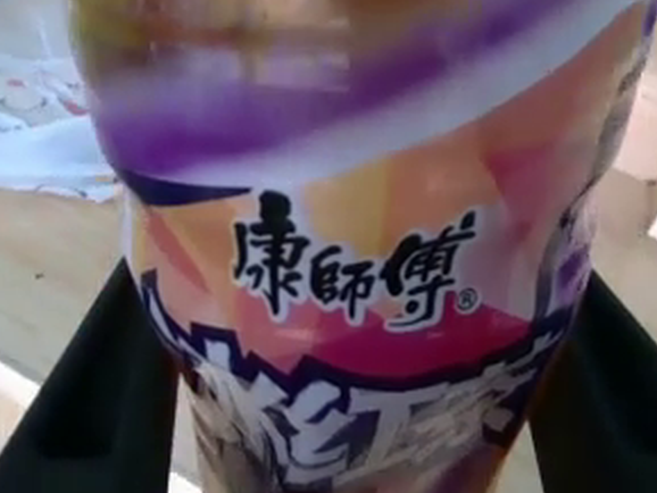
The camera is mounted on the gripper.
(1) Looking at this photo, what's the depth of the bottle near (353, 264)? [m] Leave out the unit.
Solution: 0.073
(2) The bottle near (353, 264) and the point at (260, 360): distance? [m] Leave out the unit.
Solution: 0.017
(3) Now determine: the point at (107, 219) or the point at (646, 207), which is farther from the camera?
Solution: point at (646, 207)
